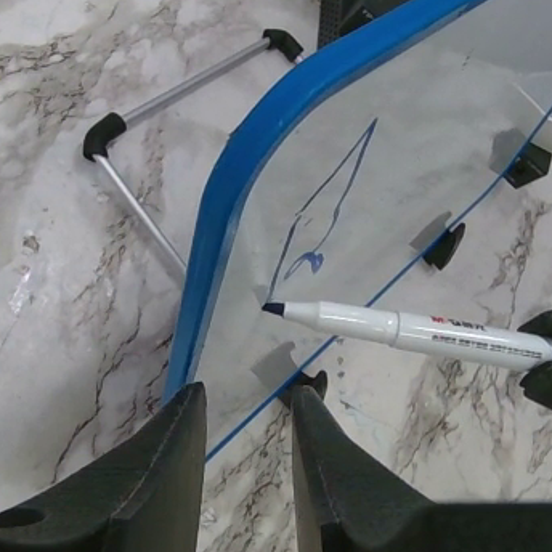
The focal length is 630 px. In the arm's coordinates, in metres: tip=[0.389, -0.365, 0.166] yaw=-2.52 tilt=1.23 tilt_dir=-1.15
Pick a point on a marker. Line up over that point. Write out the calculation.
Marker: pixel (434, 336)
Where the gripper would land: (95, 453)
Gap right in the image ≈ 0.044 m
Gap up in the image ≈ 0.017 m
Image right, in the arm's axes = (cos(yaw), sin(yaw)) = (cos(-2.52), sin(-2.52)) = (-0.813, -0.582)
Image up, in the arm's axes = (-sin(yaw), cos(yaw)) = (0.582, -0.813)
Move = gap right × image right + gap up × image up = 0.044 × (-0.813, -0.582) + 0.017 × (0.582, -0.813) = (-0.026, -0.039) m
Target = tip + move = (0.389, -0.365) + (-0.026, -0.039) = (0.363, -0.404) m
Distance to move = √((-0.026)² + (-0.039)²) = 0.047 m
Already lined up (within 0.02 m)? 0.047 ≥ 0.02, so no
